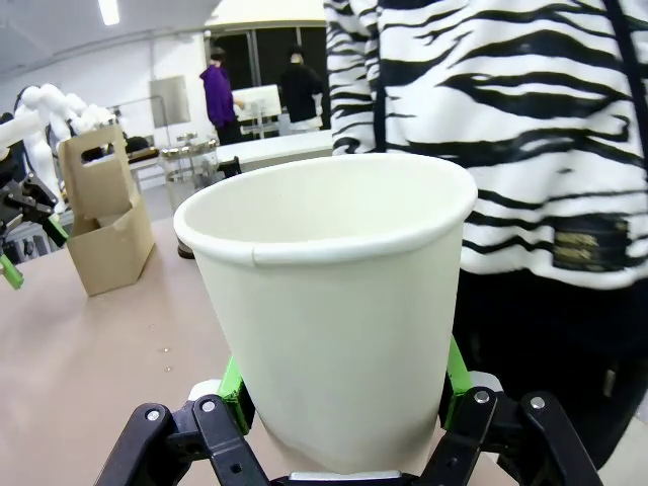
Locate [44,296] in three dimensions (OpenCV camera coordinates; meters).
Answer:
(-0.450, 0.072, 0.467)

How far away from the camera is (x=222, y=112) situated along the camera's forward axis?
12.229 ft

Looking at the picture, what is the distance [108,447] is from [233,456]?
9.07 inches

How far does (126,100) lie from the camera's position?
202.47 inches

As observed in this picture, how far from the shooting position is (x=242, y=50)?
5614mm

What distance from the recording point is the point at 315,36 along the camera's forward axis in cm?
604.6

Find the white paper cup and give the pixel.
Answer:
(334, 305)

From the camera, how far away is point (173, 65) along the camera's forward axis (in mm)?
5328

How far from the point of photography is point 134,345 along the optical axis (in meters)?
0.34

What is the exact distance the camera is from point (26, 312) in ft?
1.39

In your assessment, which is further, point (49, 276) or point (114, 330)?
point (49, 276)

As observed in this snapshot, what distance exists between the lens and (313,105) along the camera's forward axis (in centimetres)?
395.8

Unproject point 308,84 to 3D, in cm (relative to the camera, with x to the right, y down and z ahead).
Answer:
(-18.0, -184.7, 380.4)

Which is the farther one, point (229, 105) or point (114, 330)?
point (229, 105)

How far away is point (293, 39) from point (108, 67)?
10.747ft

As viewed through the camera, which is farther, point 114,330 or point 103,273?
point 103,273

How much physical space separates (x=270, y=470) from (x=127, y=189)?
459 mm

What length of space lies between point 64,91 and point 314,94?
4.30m
